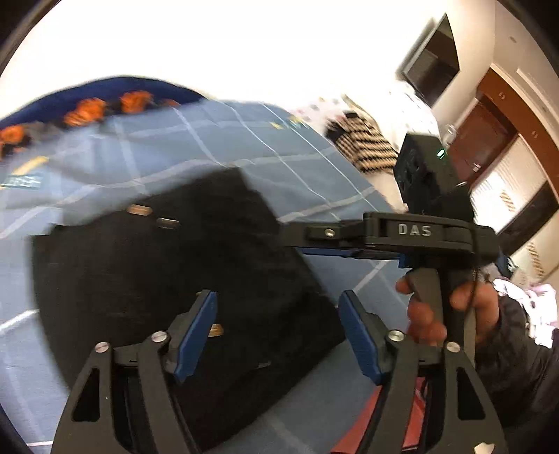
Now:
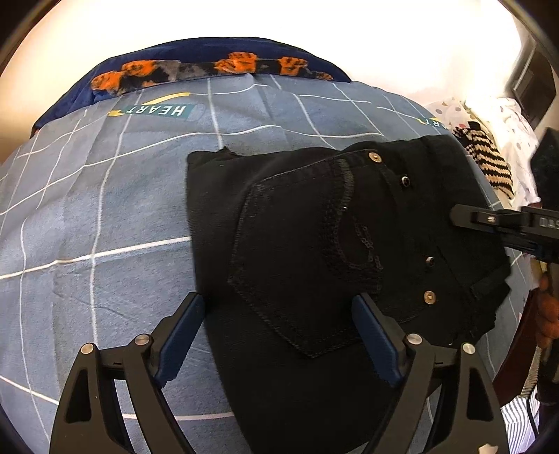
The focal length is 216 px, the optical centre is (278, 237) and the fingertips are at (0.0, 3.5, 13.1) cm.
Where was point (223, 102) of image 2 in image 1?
[64, 165]
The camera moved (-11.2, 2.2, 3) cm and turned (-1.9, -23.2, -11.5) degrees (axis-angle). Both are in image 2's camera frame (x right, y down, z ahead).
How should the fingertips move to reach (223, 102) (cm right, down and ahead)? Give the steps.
Match in image 1: (64, 165)
Lens distortion: too large to triangulate
Estimated depth ~ 25.0 cm
Right of the camera ~ -7.5 cm
Down from the camera ~ -18.6 cm
From the fingertips = (right, down, depth) - fingertips = (-7.5, -18.6, 25.0) - (0.0, 3.5, 13.1) = (-7.5, -22.1, 11.9) cm
Would the fingertips close on that exact spot? no
